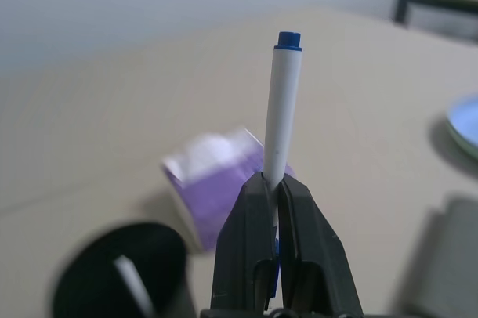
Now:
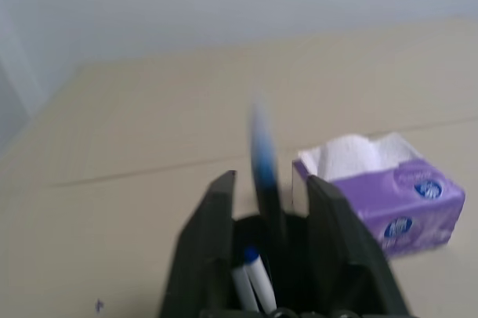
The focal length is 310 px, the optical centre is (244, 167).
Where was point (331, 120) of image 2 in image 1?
[208, 119]
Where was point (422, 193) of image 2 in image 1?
hidden
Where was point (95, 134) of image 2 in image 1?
out of view
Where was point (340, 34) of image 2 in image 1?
[215, 31]
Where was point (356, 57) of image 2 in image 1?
[230, 54]
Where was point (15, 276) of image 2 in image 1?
out of view
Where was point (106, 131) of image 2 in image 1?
out of view
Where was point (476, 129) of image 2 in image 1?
[321, 110]
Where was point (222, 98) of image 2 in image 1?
[105, 111]
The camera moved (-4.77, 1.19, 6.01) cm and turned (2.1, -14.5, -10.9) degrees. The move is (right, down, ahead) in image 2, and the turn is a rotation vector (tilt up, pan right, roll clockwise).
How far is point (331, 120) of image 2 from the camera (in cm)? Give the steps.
Same point in image 1: (208, 119)
Lens distortion: small
With the camera's turn undone = (208, 119) rotated by (-2.1, 14.5, 10.9) degrees = (295, 132)
Shift in x = 295 - 331 = -36 px
Pixels from centre = 295 - 244 = 51 px
Depth = (focal length * move right - pixels from centre * move ahead) / shift = (310 * (-4.77) - 51 * 6.01) / (-36) = (-1478.7 - 306.51) / (-36) = -1785.21 / (-36) = 49.6 cm
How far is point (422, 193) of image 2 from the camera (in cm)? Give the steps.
Same point in image 1: hidden, so can't triangulate
Estimated depth: about 24.5 cm
